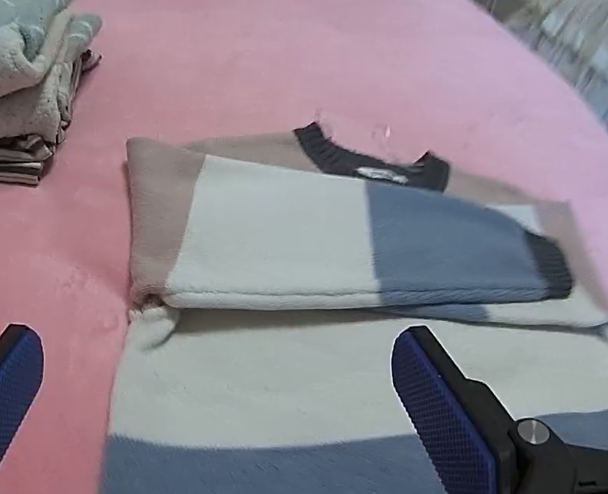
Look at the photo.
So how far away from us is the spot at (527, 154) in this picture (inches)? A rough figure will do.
23 inches
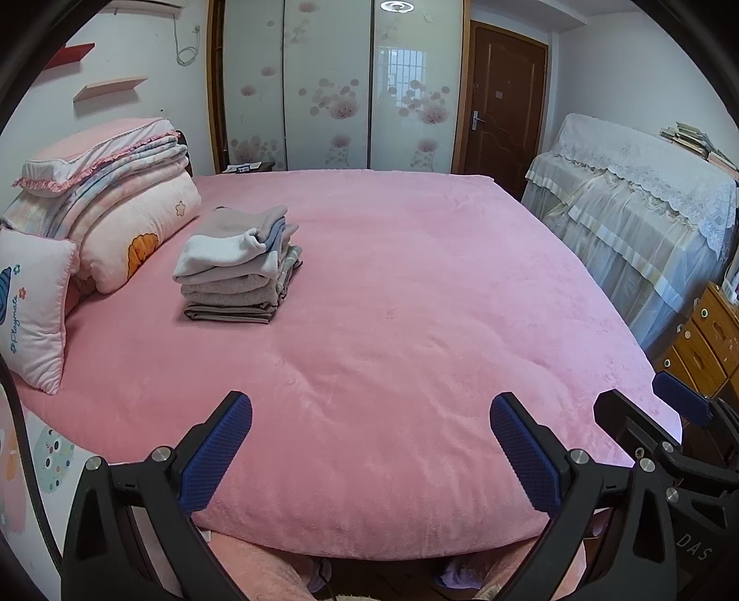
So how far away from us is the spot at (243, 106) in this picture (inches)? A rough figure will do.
72 inches
